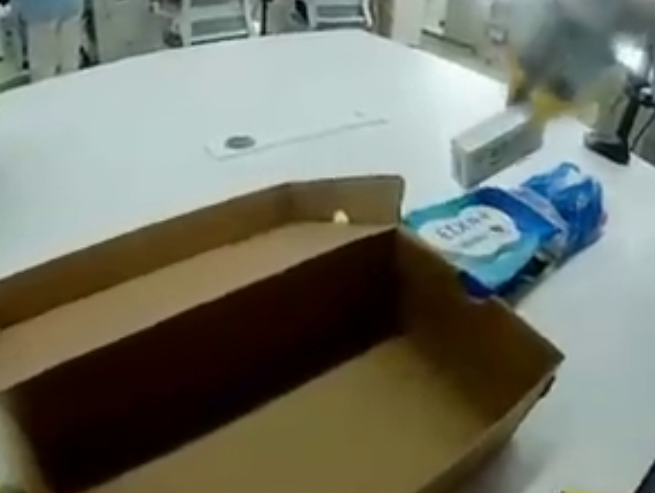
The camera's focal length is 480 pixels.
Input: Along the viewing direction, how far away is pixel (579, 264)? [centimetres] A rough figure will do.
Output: 48 cm
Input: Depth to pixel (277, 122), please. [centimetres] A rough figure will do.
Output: 70 cm
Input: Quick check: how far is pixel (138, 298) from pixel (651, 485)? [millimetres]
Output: 425 mm
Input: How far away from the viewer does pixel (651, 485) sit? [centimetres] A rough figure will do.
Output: 28 cm
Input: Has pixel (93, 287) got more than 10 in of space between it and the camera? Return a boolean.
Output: true
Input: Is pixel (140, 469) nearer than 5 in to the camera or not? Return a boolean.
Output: false
